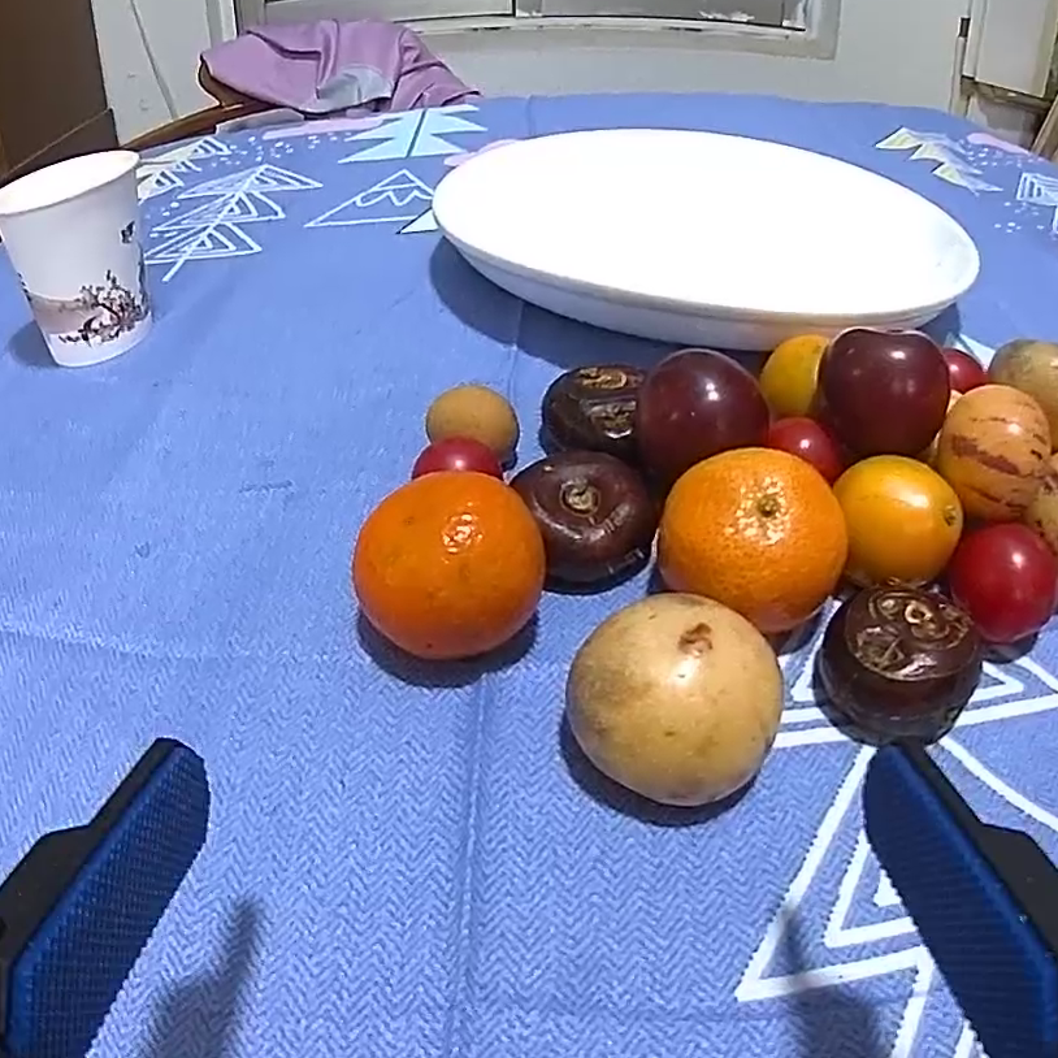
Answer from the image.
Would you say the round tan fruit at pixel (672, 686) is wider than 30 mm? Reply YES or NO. YES
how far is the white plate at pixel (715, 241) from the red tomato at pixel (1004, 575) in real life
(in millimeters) 251 mm
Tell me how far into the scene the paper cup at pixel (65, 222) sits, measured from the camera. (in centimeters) 27.0 cm
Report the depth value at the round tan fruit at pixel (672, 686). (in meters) 0.151 m
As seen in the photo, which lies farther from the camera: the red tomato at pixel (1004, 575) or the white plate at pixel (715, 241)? the white plate
